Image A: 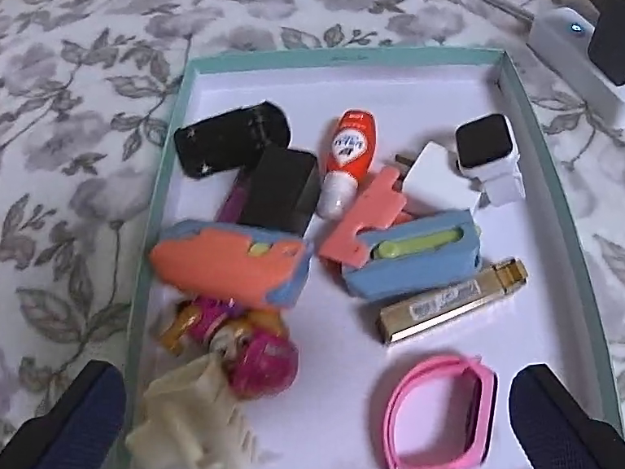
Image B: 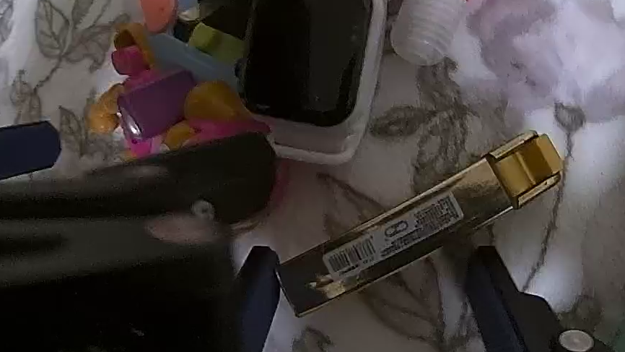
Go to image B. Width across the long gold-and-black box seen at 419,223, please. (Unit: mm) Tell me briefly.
Around 15mm, I'd say.
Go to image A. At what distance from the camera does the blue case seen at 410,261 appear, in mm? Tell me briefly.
Approximately 237mm.
